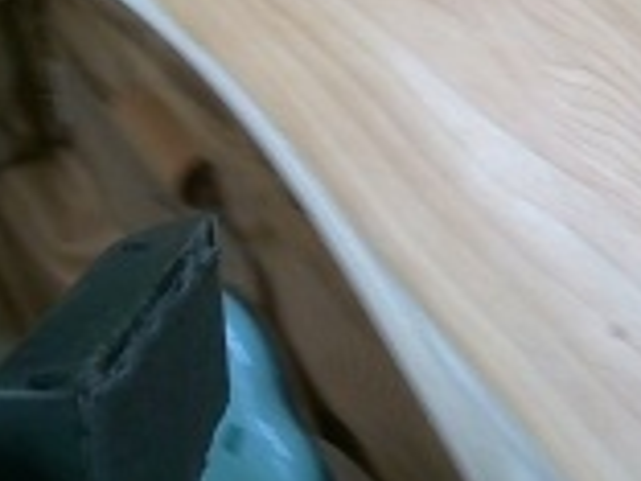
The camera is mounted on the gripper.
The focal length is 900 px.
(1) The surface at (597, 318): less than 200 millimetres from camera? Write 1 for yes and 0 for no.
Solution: 0
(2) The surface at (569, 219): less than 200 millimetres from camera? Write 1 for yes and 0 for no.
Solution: 0
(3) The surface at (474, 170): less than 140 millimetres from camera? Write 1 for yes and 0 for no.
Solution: 0
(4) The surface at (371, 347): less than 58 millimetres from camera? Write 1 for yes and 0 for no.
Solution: 0
